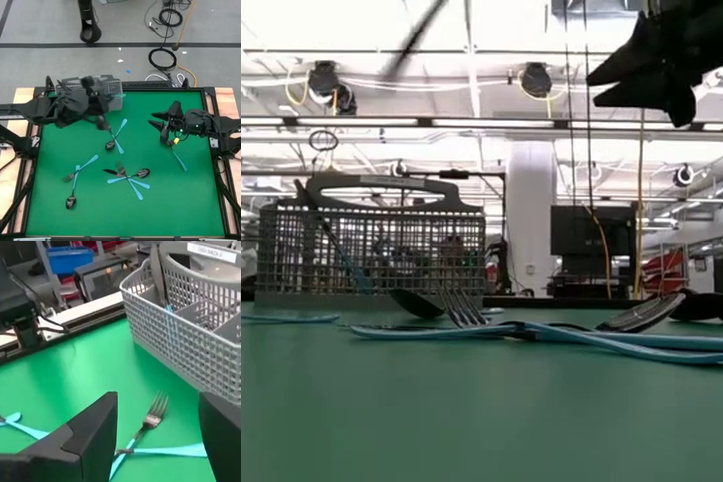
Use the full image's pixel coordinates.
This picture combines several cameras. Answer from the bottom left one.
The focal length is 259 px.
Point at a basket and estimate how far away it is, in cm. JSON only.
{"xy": [213, 314], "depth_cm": 44.2}
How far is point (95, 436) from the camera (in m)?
0.066
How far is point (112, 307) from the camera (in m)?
0.708
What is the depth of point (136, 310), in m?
0.499
